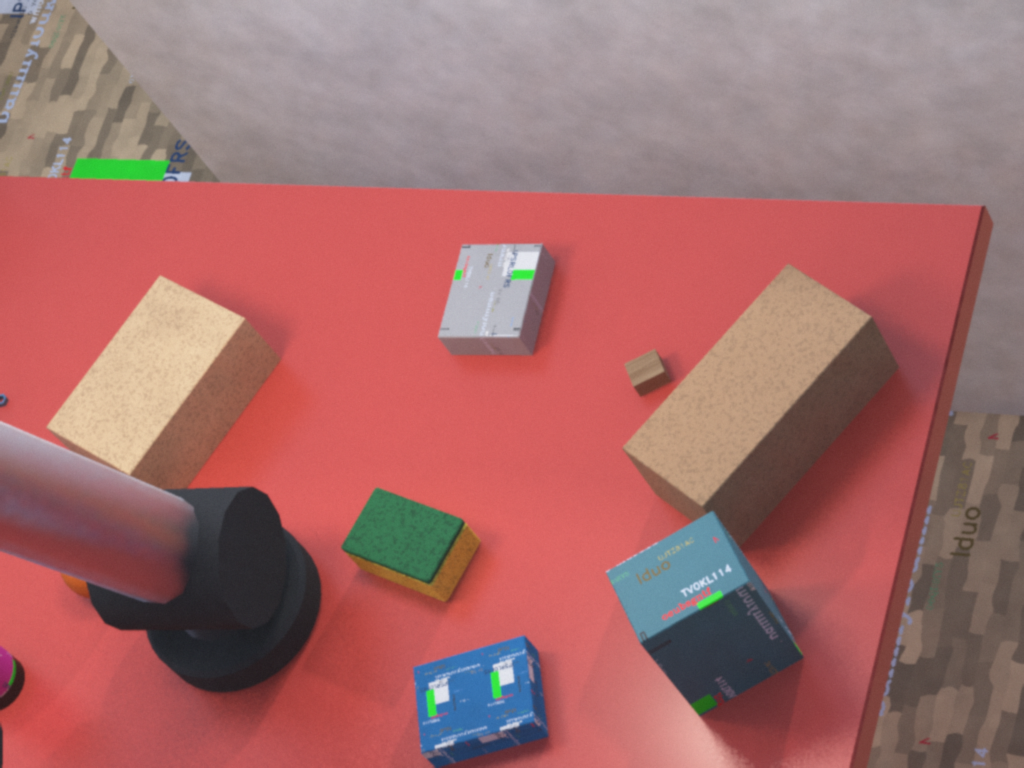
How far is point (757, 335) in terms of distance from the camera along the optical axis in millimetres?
2087

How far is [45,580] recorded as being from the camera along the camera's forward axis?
7.623 ft

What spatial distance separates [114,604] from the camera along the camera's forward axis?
2.134m

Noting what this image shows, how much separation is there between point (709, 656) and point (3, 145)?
199.6cm

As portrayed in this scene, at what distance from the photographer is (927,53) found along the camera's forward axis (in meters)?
2.425

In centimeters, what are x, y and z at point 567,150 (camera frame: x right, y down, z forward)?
(5.3, -22.2, 273.7)

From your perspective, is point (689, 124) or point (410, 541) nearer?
point (410, 541)

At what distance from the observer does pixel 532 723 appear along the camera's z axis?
2.053m

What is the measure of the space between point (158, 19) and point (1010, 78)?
0.818 metres

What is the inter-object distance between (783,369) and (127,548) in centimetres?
48.3

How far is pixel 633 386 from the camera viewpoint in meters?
2.178

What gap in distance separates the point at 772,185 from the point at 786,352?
2.110 ft

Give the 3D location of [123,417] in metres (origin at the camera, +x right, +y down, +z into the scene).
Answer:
(-0.309, 0.027, 2.288)

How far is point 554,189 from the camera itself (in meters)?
2.812

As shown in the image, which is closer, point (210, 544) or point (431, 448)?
point (210, 544)

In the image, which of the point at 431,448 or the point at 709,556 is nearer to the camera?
the point at 709,556

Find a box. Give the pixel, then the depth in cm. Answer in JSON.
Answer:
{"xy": [480, 702], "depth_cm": 207.6}

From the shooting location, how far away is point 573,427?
2.201m
